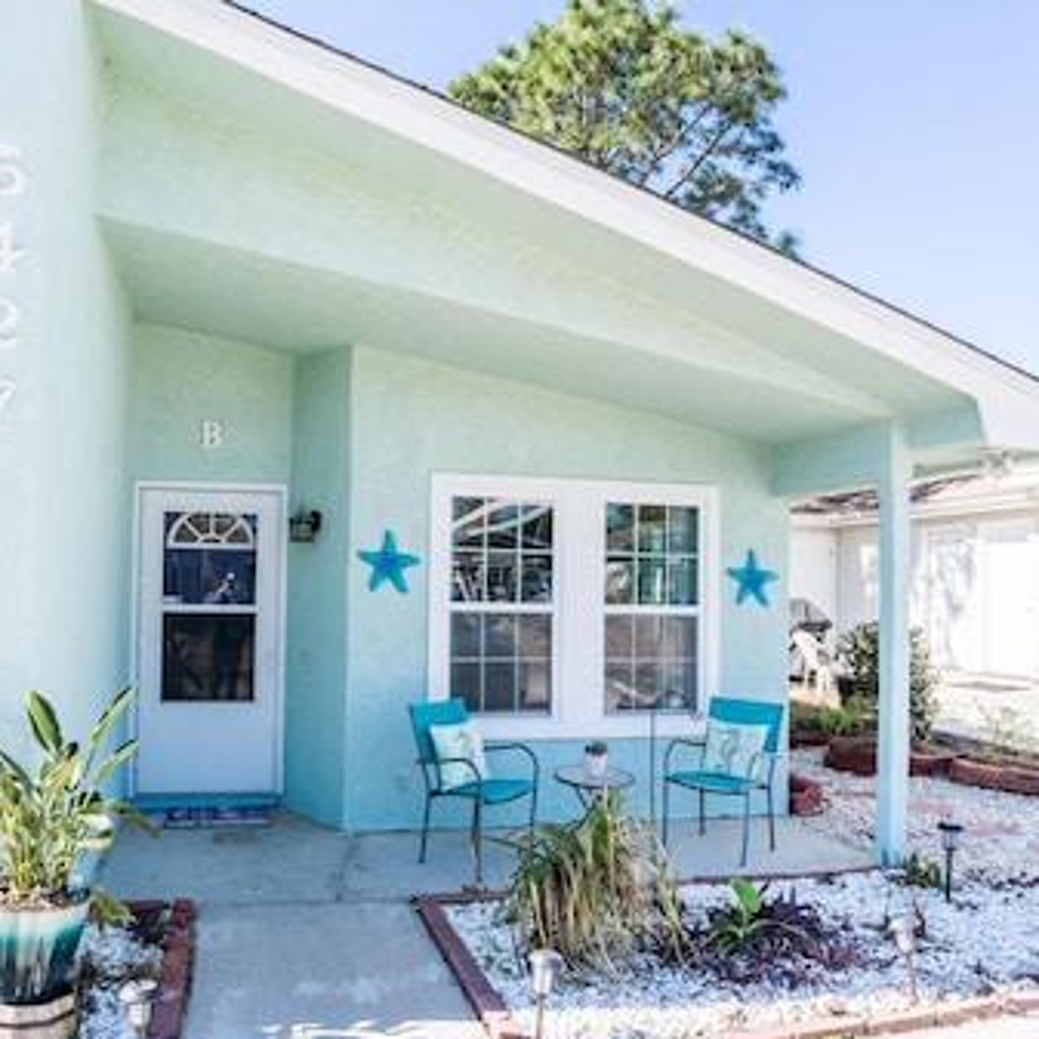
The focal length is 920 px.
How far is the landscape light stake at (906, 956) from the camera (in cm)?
398.4
